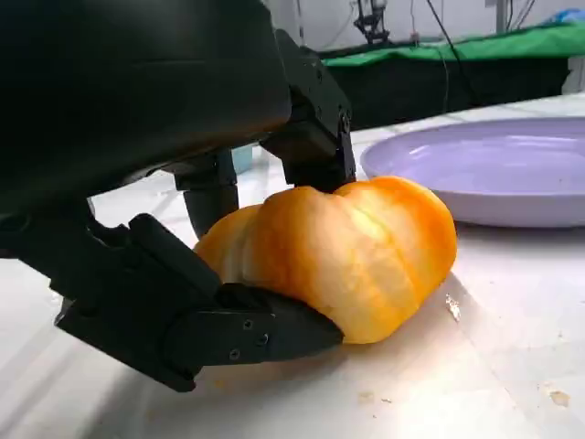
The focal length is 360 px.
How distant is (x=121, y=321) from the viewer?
81 millimetres

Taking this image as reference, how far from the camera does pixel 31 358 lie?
0.155 meters

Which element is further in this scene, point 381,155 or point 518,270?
point 381,155

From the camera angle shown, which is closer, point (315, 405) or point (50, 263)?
point (50, 263)

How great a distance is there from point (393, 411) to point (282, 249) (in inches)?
2.27

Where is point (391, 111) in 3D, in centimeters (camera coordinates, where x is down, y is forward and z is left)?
(-26.1, 85.1, -22.3)

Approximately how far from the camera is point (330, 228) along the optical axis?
0.114 m

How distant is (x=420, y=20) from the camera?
174.0cm

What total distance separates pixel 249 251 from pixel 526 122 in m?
0.295

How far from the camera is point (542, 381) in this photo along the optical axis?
105mm

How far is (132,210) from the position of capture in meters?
0.339

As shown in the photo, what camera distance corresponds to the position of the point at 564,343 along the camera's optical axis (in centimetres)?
11.6

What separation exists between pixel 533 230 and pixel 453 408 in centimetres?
12.5

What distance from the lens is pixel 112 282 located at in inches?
3.11

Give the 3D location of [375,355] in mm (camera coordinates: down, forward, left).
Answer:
(48, 127, -27)

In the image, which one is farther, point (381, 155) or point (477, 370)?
point (381, 155)

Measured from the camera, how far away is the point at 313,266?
0.351 ft

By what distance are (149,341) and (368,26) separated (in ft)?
6.557

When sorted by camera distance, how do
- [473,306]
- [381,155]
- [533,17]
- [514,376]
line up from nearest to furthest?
[514,376], [473,306], [381,155], [533,17]

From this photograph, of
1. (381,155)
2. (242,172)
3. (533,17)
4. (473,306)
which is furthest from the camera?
(533,17)

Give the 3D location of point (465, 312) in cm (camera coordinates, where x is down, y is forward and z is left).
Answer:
(3.6, 13.9, -6.5)

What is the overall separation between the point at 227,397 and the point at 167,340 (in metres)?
0.046
